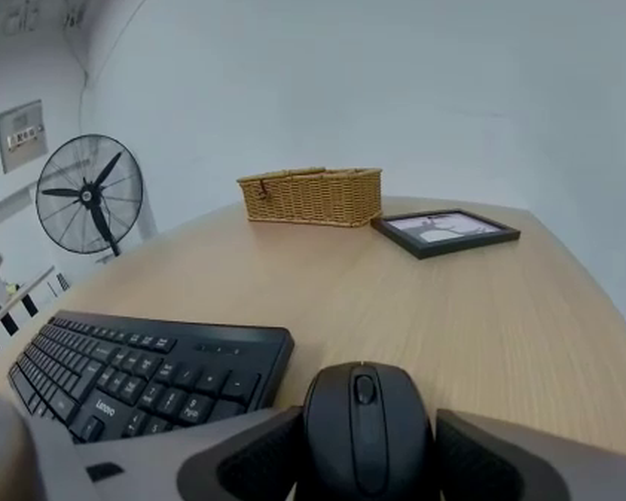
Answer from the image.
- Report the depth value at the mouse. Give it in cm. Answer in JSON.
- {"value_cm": 6.5}
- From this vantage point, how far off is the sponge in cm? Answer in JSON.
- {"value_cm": null}
